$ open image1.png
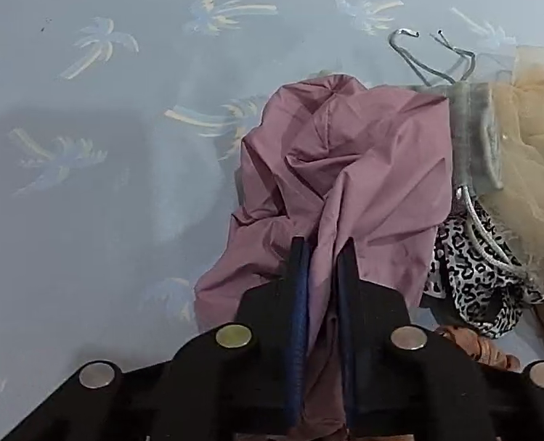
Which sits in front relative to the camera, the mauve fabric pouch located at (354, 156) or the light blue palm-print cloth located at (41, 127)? the mauve fabric pouch
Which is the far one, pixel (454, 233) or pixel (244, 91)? pixel (244, 91)
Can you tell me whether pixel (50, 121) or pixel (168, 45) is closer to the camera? pixel (50, 121)
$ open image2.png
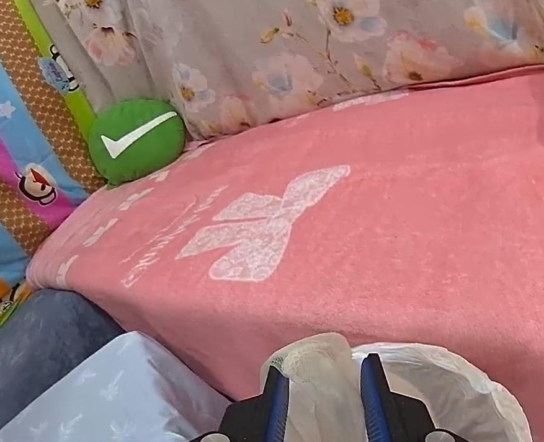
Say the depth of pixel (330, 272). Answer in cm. 40.2cm
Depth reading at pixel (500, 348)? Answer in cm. 25.0cm
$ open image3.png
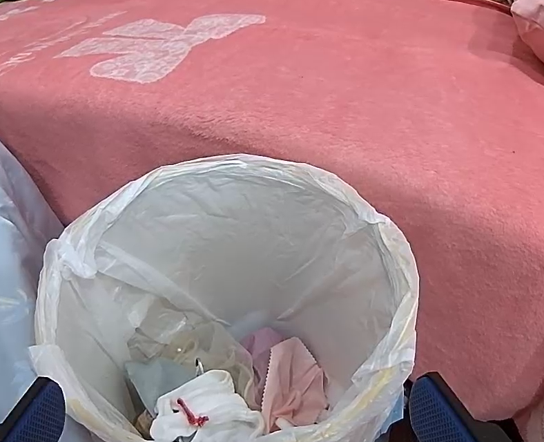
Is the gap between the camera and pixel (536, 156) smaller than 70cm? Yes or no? yes
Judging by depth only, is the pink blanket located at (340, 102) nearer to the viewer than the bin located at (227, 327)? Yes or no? yes
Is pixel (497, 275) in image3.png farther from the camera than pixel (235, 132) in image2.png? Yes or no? no
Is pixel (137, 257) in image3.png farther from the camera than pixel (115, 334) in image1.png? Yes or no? yes
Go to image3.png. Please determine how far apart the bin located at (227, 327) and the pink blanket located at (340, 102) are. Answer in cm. 25.7cm
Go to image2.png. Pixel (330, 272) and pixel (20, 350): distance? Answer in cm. 80.0cm
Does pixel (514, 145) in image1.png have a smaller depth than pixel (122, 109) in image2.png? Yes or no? yes
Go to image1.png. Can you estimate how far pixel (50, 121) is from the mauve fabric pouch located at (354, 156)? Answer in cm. 15.1cm
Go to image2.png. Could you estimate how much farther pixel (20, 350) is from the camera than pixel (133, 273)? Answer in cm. 12.6cm
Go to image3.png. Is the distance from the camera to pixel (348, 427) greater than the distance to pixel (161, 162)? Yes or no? no
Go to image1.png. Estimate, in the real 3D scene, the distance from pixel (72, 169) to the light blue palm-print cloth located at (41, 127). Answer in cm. 3.3cm
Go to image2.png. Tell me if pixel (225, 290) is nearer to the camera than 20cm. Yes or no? no
